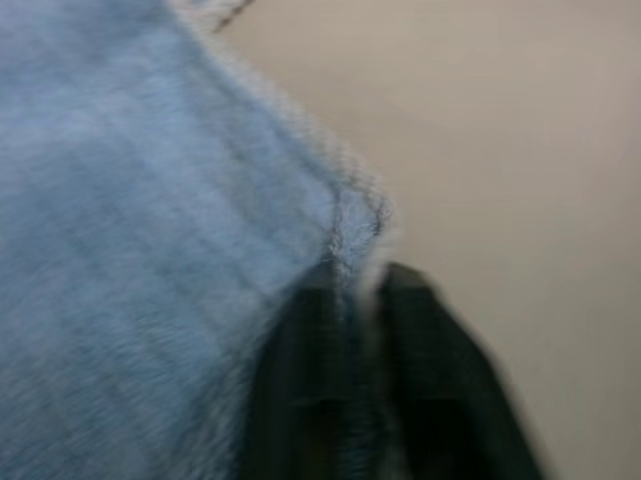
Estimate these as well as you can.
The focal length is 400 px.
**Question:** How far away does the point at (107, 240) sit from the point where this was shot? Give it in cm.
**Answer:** 9.7 centimeters.

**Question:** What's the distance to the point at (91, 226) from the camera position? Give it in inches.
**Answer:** It's 3.9 inches away.

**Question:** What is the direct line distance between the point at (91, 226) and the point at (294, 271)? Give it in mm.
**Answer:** roughly 52 millimeters

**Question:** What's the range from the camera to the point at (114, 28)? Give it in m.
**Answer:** Estimated at 0.129 meters.

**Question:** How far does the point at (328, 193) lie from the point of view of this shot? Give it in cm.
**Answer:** Roughly 10.1 centimeters from the viewpoint.

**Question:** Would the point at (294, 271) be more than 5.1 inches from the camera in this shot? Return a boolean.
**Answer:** false

